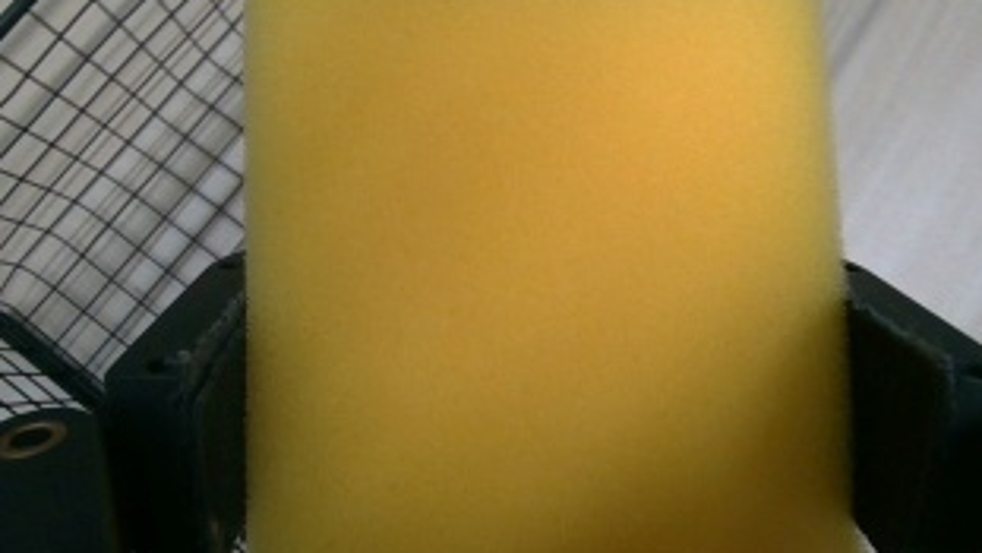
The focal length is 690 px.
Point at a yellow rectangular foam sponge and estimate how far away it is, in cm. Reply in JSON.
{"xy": [547, 418], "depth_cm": 7.3}
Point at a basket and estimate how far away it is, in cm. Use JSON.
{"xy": [36, 210], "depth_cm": 22.8}
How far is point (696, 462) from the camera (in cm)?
7.4
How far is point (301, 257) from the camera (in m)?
0.075
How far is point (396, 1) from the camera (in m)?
0.075
